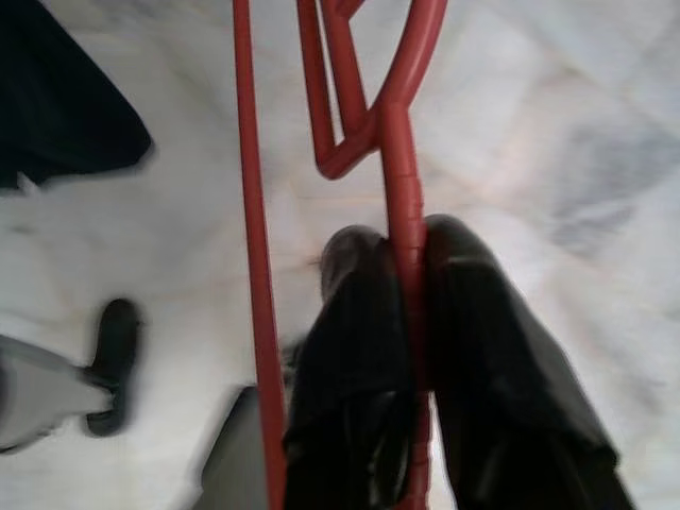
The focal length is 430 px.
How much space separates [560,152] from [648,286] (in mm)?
260

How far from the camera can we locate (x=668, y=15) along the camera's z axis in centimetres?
74.5

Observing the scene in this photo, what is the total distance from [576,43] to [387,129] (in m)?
0.828

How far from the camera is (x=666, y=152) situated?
0.722 m

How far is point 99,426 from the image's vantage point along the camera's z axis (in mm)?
545

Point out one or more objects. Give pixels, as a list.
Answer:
- red hanger [398, 148]

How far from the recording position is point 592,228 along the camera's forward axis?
26.77 inches

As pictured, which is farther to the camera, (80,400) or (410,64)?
(80,400)

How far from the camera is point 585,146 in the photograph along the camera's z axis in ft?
2.316

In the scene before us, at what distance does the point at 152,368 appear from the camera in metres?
0.589

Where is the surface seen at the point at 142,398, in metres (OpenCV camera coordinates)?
(-0.269, 0.204, 0.584)

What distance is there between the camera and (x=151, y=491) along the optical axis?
0.574 metres

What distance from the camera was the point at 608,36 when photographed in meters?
0.734

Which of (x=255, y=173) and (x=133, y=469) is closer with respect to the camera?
(x=255, y=173)

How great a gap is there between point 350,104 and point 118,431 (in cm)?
61.6

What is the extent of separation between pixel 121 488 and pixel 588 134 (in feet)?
2.904

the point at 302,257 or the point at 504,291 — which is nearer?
the point at 504,291

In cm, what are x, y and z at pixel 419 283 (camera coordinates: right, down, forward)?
(1.4, 0.6, 7.6)
